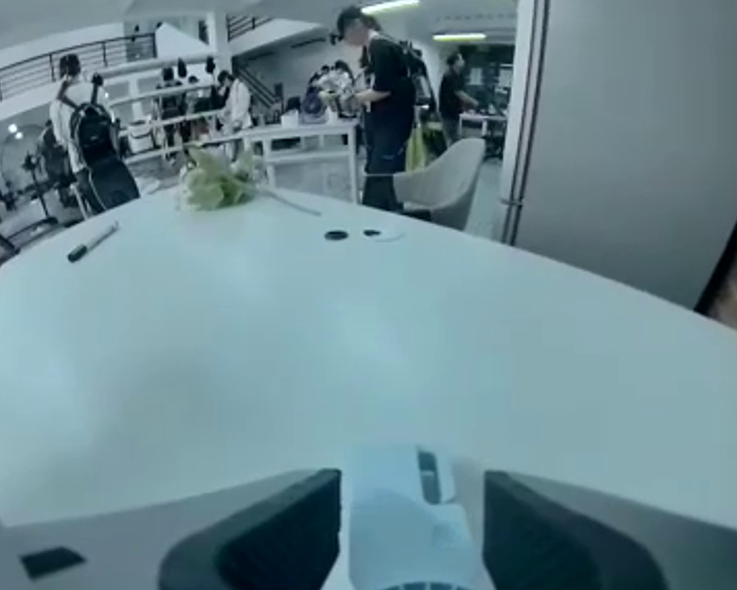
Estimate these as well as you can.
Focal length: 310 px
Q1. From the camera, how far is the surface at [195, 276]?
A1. I'd estimate 35.4 cm.

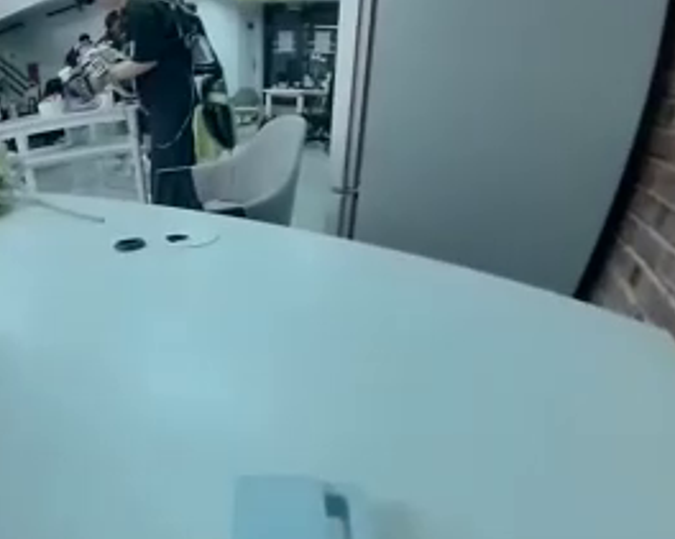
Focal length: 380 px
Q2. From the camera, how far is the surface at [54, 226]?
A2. I'd estimate 40.4 cm.

